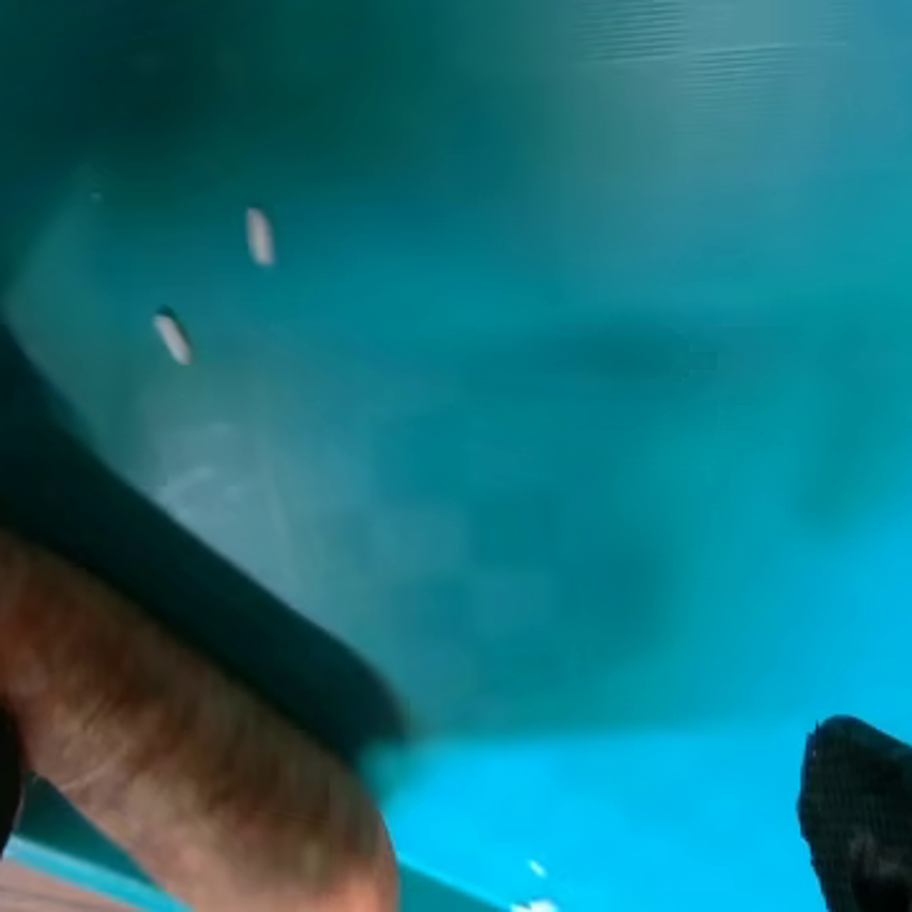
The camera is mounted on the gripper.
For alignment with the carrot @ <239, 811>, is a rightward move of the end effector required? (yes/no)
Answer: No.
